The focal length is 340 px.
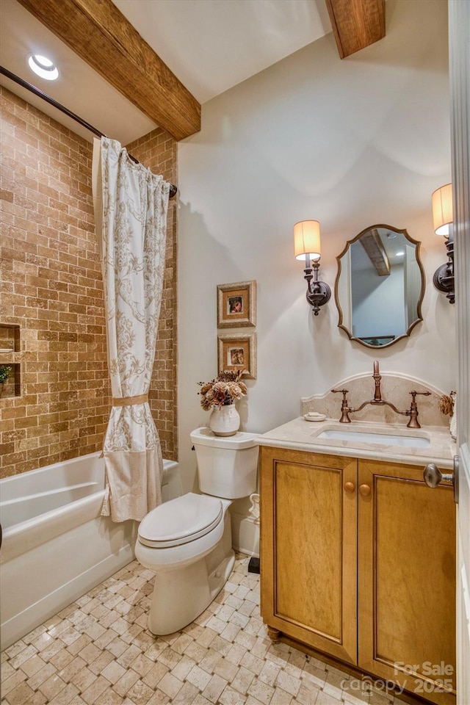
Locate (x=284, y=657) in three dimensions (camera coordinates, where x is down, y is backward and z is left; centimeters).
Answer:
(129, -142, -21)

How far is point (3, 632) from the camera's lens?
58.4 inches

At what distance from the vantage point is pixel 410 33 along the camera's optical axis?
5.60ft

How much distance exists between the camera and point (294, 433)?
1.55 m

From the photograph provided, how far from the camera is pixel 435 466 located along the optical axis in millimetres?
1037

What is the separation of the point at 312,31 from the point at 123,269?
175 cm

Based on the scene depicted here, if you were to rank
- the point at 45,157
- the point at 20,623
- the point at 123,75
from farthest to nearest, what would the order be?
the point at 45,157
the point at 123,75
the point at 20,623

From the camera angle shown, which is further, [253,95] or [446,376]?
[253,95]

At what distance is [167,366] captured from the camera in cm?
255

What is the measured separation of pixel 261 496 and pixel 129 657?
0.86 metres

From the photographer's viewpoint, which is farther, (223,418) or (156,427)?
(156,427)

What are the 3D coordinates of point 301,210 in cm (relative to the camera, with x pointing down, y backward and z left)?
(-85, -201, -40)

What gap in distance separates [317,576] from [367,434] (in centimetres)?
65

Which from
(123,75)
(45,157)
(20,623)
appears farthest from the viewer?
(45,157)

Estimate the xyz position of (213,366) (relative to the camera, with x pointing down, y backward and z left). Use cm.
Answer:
(10, -234, 15)

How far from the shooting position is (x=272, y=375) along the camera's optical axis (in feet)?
6.87

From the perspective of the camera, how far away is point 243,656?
1.42 meters

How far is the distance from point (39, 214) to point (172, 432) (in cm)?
179

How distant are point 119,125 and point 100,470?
2644 millimetres

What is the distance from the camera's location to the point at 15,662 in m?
1.42

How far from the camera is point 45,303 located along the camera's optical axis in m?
2.36

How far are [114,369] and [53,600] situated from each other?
118cm
